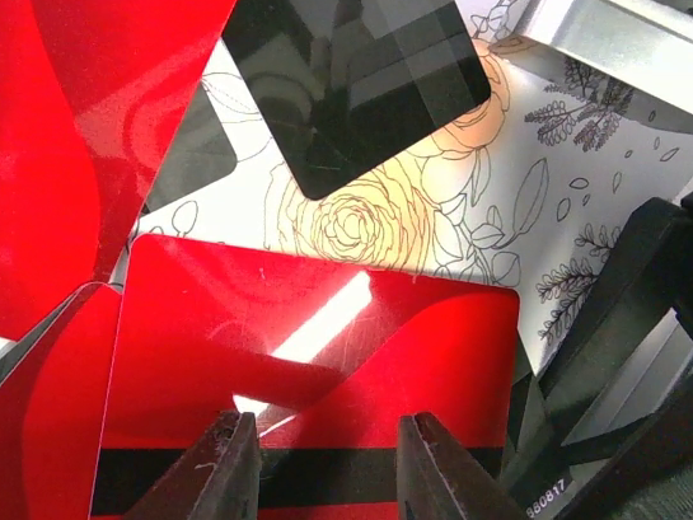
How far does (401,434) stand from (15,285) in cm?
6.9

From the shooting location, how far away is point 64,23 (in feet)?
0.276

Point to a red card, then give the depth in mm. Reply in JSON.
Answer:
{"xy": [312, 322], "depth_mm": 105}

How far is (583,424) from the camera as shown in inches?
5.63

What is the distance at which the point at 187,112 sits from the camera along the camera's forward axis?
0.309ft

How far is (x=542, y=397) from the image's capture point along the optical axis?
0.441ft

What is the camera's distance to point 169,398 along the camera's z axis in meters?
0.093

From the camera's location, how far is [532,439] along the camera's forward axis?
133mm

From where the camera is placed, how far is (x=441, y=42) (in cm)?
12.0

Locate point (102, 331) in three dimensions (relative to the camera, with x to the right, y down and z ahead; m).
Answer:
(-0.040, 0.012, 0.088)

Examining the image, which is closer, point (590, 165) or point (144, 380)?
point (144, 380)

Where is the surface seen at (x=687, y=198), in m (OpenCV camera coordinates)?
(0.075, -0.014, 0.125)

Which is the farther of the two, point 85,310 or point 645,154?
point 645,154

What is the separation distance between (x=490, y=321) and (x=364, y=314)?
0.108 ft

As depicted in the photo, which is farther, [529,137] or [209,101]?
[529,137]

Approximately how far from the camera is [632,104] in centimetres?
10.4

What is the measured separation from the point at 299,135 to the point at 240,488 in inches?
2.47
